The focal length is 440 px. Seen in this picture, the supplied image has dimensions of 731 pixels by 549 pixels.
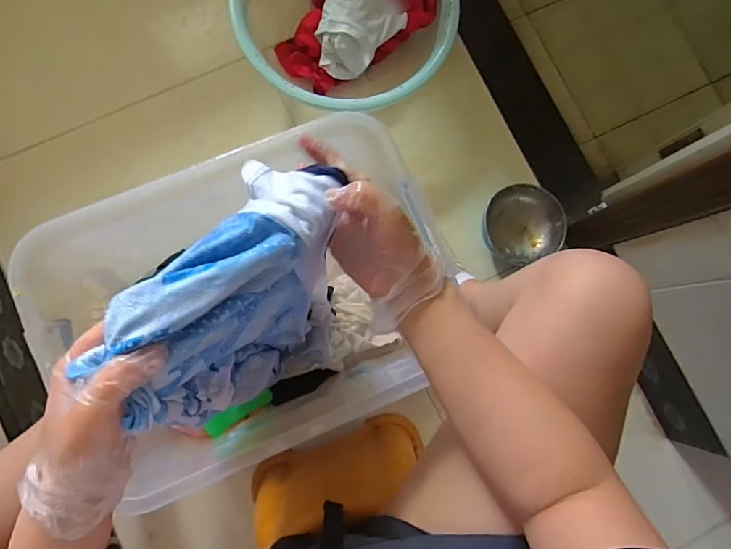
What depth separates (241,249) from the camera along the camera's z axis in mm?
314

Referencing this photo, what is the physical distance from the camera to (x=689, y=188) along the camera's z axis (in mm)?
558

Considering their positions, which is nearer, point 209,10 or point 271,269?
point 271,269

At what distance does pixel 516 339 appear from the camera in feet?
1.300

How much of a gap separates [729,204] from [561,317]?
313 millimetres

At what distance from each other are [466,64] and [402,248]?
678 millimetres

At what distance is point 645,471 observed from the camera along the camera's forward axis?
88.9 centimetres

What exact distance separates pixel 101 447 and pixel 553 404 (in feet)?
1.011

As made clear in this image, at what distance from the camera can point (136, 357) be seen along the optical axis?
277 mm

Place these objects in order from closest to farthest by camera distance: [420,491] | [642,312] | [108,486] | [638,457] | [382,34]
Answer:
1. [108,486]
2. [642,312]
3. [420,491]
4. [382,34]
5. [638,457]

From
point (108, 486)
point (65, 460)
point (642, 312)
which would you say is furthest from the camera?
point (642, 312)

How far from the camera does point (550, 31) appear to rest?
2.931ft

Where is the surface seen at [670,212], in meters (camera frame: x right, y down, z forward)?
(0.418, -0.084, 0.592)

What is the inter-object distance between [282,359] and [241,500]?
27.4cm

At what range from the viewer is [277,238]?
12.28 inches

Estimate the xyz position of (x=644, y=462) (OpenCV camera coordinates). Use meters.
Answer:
(0.575, 0.387, 0.884)

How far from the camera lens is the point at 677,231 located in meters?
0.586

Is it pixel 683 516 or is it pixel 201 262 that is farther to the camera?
pixel 683 516

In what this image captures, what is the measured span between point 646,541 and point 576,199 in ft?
2.392

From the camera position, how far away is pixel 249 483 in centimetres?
75.0

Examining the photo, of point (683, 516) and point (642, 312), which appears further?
point (683, 516)

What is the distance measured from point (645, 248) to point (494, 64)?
0.514 m

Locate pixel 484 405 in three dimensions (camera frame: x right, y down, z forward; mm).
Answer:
(89, 98, 323)
